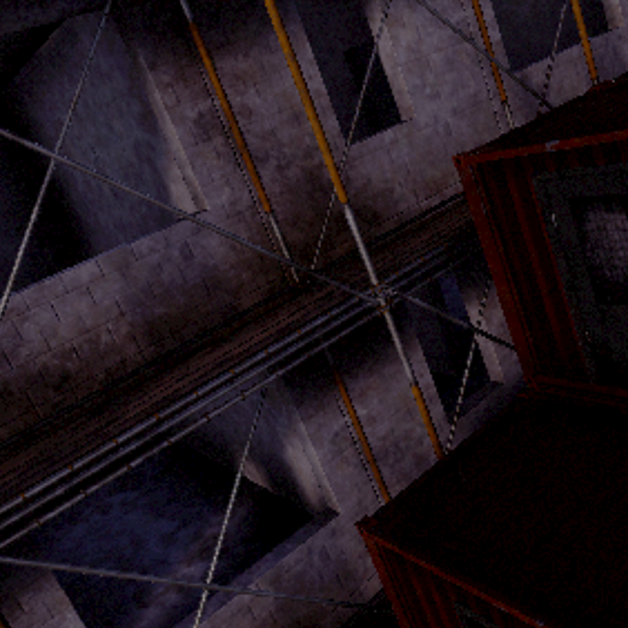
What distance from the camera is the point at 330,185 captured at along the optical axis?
8464 millimetres

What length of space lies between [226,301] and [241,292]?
21 centimetres

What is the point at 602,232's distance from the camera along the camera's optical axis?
19.3 ft

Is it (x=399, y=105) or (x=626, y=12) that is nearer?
(x=399, y=105)

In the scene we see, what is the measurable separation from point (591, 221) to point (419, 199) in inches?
136

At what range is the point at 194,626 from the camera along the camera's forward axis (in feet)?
25.4

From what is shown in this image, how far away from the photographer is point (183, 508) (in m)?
12.8

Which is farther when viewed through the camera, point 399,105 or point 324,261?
point 399,105

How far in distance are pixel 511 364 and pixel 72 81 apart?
7.50 metres

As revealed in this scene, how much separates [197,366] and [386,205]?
3.48 meters

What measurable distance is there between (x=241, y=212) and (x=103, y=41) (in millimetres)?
2988

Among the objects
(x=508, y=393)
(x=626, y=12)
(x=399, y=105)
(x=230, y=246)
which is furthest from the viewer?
(x=626, y=12)

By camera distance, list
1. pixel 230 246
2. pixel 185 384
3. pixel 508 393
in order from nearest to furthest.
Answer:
pixel 185 384, pixel 230 246, pixel 508 393

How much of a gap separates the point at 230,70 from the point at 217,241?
1.86 metres

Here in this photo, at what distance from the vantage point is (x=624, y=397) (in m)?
6.61

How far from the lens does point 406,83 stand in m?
8.95

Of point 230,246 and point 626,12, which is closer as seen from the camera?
point 230,246

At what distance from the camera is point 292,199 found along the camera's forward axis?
8219 millimetres

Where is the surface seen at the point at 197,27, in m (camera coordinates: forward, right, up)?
(7.25, -1.14, 2.90)

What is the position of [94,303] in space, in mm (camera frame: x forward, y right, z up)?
(7191, -2090, 114)

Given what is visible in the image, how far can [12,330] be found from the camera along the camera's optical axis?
269 inches

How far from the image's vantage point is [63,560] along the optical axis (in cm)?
1288

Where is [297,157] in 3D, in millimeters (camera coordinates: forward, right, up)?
(8212, -155, 1823)
